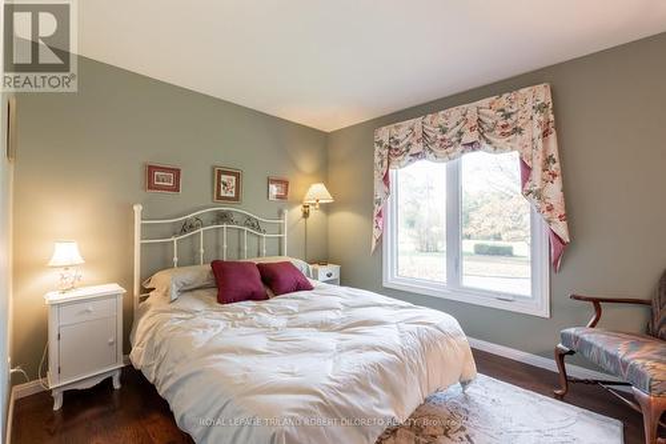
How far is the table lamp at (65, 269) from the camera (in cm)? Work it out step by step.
Endpoints: (66, 241), (66, 291)
True span ≈ 34.4 cm
Span in the image = 291 − 241 = 50 px
Focal length ≈ 300 px
Depth = focal length × true span ÷ span in the image = 300 × 34.4 ÷ 50 = 206.4 cm
